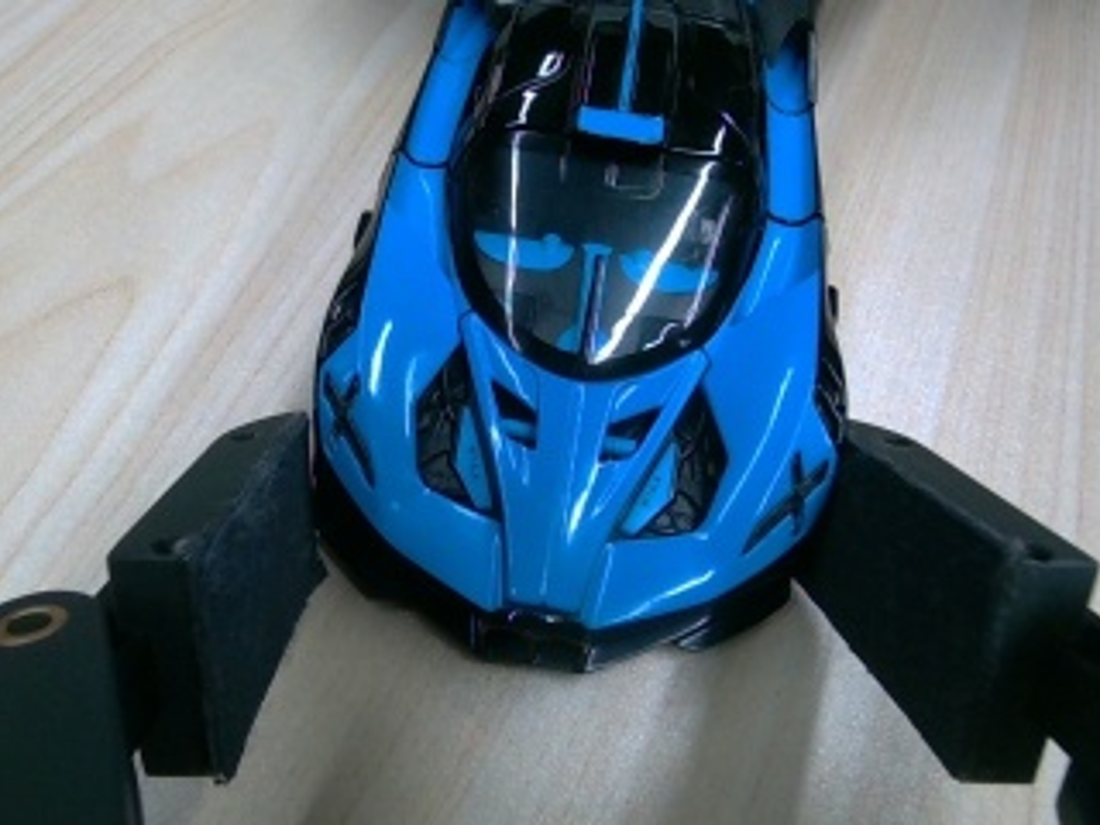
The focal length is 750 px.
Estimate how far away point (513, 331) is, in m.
0.086
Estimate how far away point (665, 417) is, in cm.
8.4
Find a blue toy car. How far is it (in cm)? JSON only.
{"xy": [579, 386], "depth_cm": 8.4}
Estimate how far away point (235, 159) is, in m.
0.139
